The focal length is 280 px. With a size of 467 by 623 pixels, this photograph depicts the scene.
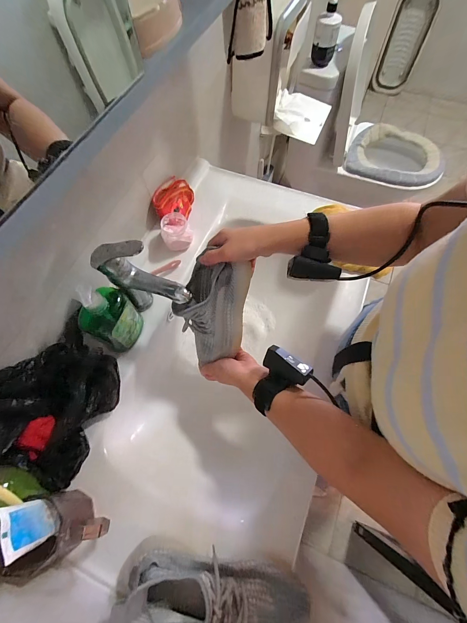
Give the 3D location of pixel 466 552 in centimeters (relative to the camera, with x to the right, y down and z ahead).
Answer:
(15.1, 15.6, 18.1)

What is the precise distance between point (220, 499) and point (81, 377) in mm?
305

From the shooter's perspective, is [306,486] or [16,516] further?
[306,486]

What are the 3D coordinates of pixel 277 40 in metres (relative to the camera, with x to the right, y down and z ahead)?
(0.101, -0.622, 0.642)

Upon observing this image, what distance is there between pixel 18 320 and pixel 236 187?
52.1 cm

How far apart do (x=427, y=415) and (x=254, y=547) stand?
0.35 metres

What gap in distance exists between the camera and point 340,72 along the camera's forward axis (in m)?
0.96

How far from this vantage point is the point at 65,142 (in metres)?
0.48

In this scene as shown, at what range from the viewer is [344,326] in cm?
53.6

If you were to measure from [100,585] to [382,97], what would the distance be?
283.9 cm

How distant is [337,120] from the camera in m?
1.13

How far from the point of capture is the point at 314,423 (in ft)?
1.19

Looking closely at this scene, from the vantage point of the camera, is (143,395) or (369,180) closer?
(143,395)

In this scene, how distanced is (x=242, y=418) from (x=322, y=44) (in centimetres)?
116.8

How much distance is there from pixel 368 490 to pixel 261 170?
47.84 inches

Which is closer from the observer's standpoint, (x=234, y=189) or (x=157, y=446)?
(x=157, y=446)

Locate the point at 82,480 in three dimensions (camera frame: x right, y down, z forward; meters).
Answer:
(-0.238, 0.266, 0.441)

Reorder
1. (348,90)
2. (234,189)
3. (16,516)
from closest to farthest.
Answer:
(16,516) < (234,189) < (348,90)

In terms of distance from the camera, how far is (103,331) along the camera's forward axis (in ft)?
1.45

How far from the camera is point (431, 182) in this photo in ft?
3.85

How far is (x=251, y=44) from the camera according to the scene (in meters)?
0.48

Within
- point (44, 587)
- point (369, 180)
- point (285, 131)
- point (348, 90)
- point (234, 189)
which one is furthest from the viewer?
point (369, 180)

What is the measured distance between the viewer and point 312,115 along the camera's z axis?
0.82m
